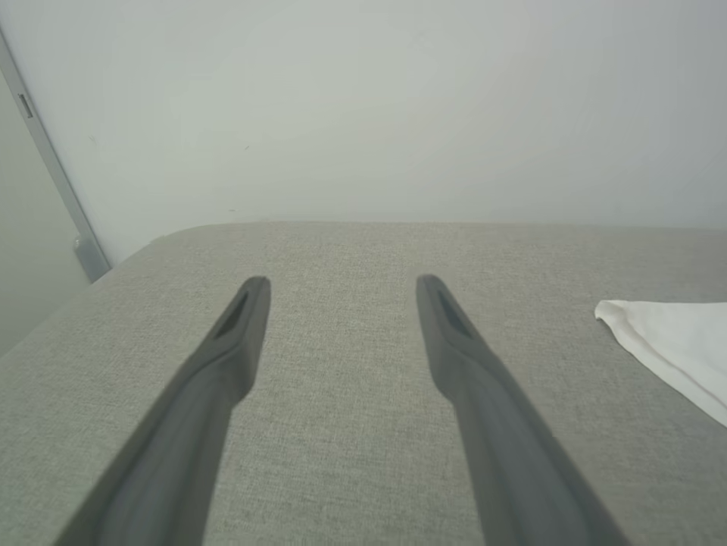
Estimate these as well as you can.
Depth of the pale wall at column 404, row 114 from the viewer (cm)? About 54.1 centimetres.
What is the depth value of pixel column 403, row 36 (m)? About 0.485 metres.
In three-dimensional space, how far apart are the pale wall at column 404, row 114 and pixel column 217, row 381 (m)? About 0.540 metres.
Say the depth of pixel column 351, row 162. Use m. About 0.594 metres.
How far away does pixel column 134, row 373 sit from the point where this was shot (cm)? About 25.6 centimetres.
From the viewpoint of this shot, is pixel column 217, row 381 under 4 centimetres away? No.
